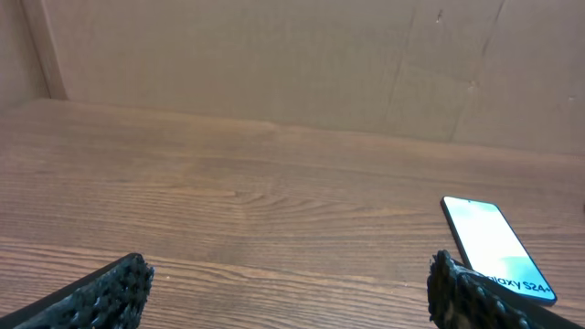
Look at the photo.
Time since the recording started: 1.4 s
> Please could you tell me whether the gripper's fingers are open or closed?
Open, spread apart
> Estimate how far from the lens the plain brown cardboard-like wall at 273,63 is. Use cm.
57.4cm
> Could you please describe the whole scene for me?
A wooden-looking surface with visible grain stretches across the view, with a plain brownish wall behind it. A flat rectangular item with a pale, light bluish face and dark edges lies on the right side. Two dark, textured gripper fingers reach in from the bottom corners.
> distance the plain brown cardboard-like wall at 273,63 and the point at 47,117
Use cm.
44.3cm
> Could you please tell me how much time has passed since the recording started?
1.4 s
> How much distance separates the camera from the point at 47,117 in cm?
55.8cm
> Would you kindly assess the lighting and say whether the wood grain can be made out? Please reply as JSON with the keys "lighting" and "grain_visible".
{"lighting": "fairly even, somewhat dim indoor light", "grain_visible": true}
